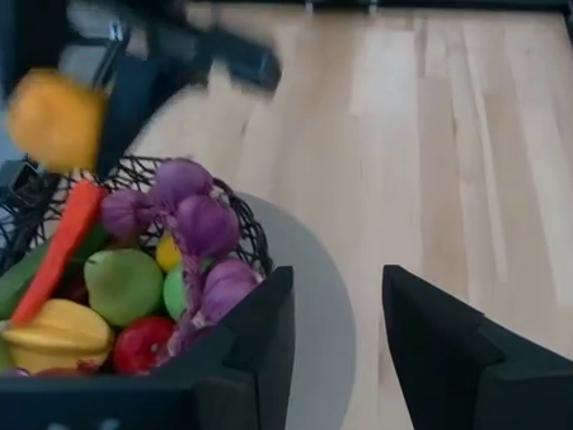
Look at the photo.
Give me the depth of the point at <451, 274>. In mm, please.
Its depth is about 452 millimetres.
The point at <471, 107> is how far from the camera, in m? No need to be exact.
It's roughly 0.57 metres from the lens.
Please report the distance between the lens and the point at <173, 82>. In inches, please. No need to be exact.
That's 8 inches.
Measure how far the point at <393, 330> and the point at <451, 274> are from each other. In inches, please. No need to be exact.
roughly 15 inches
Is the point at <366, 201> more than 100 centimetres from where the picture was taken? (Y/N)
N
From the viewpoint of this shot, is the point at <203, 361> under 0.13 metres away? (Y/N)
Y
